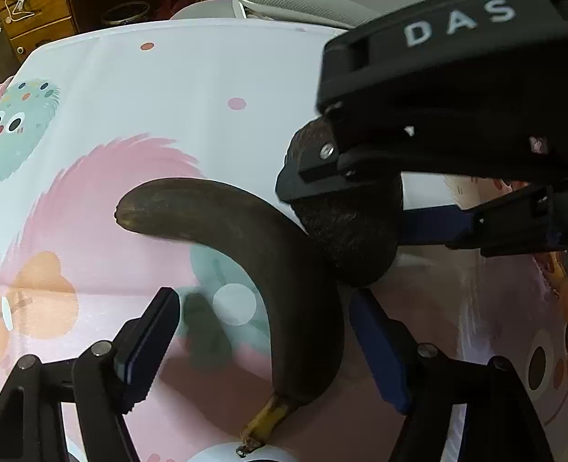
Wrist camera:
- Which sits further from the lens, point (406, 343) or the banana located at (263, 248)?
- The banana located at (263, 248)
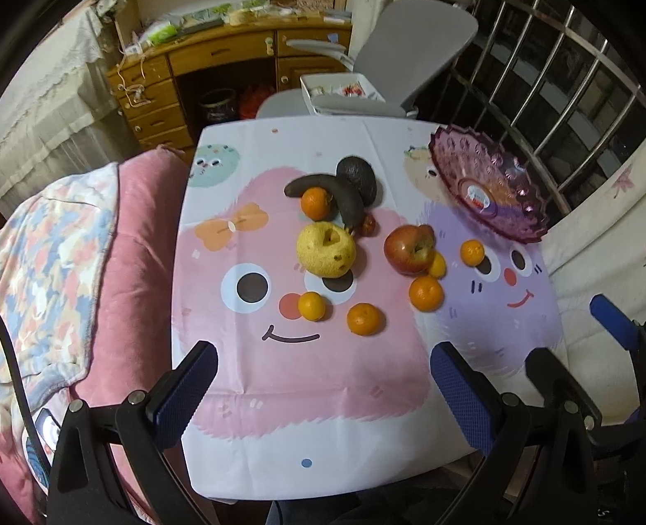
- Which sits further from the lens, the table located at (248, 467) or the avocado located at (358, 178)?
- The avocado
